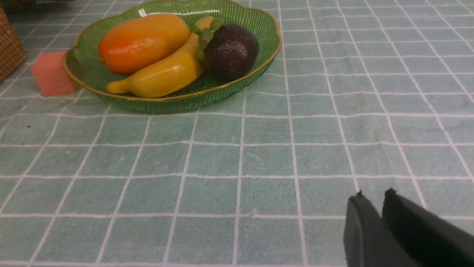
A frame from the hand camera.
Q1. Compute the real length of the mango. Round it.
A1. 4 inches.

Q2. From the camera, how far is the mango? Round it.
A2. 14 inches.

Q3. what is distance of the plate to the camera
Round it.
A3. 13 inches.

